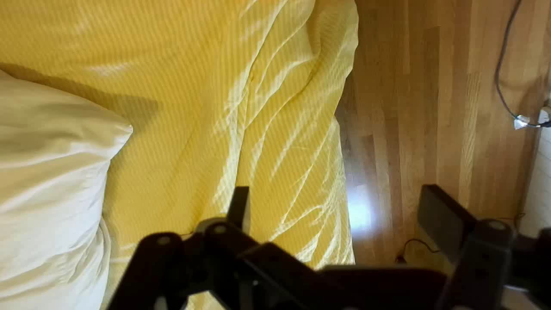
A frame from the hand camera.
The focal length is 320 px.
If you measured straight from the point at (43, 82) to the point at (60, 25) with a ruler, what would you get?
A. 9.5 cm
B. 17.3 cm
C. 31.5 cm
A
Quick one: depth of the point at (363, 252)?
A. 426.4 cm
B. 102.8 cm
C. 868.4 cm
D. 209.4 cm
D
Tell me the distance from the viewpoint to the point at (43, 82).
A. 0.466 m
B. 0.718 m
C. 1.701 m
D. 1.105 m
A
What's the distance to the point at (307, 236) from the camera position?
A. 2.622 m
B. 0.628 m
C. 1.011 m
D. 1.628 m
B
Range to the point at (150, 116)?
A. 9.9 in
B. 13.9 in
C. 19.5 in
C
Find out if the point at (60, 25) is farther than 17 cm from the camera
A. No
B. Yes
B
